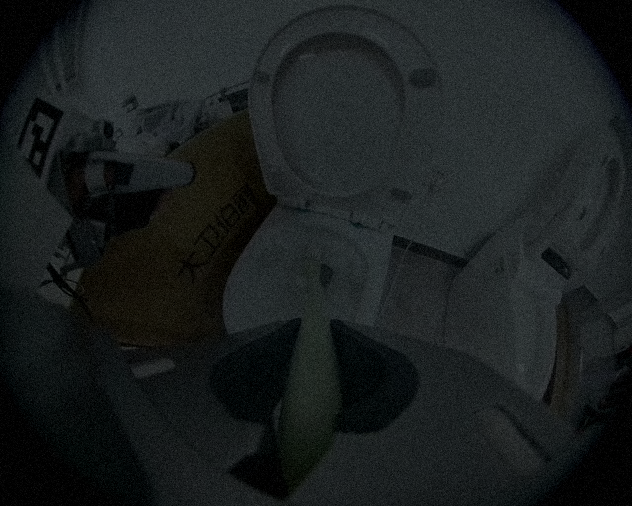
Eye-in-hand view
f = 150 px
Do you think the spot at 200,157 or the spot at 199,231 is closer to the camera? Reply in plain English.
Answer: The spot at 200,157, by the look of it.
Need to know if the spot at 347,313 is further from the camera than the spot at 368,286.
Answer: Yes.
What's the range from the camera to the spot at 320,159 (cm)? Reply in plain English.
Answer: 29.2cm, roughly.
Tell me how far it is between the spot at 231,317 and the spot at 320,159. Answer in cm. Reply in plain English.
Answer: 40.2cm or so.
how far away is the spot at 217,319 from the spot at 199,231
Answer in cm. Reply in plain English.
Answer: 34.1cm or so.
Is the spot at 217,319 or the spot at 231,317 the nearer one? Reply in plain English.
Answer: The closer one is the spot at 231,317.
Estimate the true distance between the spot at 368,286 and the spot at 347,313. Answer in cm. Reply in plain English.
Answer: Around 11.5cm, point to point.
